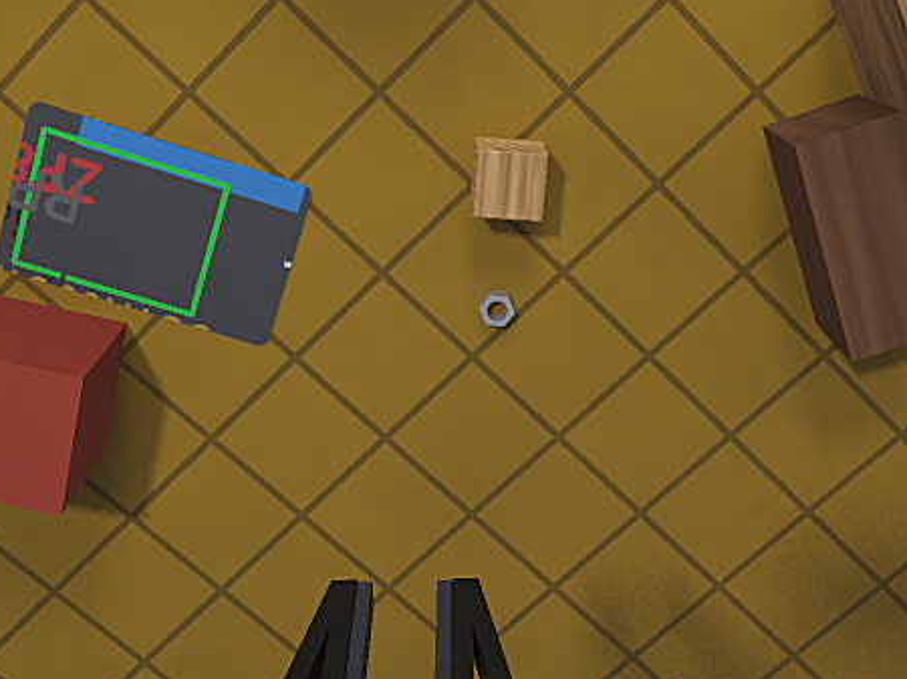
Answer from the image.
Q1. Give me the side offset to the nut, measured from the fingertips.
A: 2.1 centimetres left
B: 2.1 centimetres right
A1. B

Q2. What planar nudge makes the fingers point straight at the block seen at (508, 180)?
A: 2.3 centimetres left, 2.2 centimetres up
B: 2.3 centimetres left, 2.2 centimetres down
C: 2.3 centimetres right, 2.2 centimetres up
D: 2.3 centimetres right, 2.2 centimetres down
A2. C

Q3. side-to-side offset of the card from fingertips
A: 8.4 centimetres right
B: 8.4 centimetres left
A3. B

Q4. Guess how far the block seen at (508, 180) is from the lens.
A: 75.1 centimetres
B: 30.4 centimetres
C: 47.8 centimetres
A4. B

Q5. How far does the arm still need to advance before the fingertips are even with the block seen at (859, 224)?
A: 3.4 centimetres
B: 28.5 centimetres
C: 14.0 centimetres
D: 6.9 centimetres
A5. C

Q6. What forward advance puts the fingertips level with the card?
A: 80.8 centimetres
B: 16.6 centimetres
C: 47.7 centimetres
D: 28.1 centimetres
A6. B

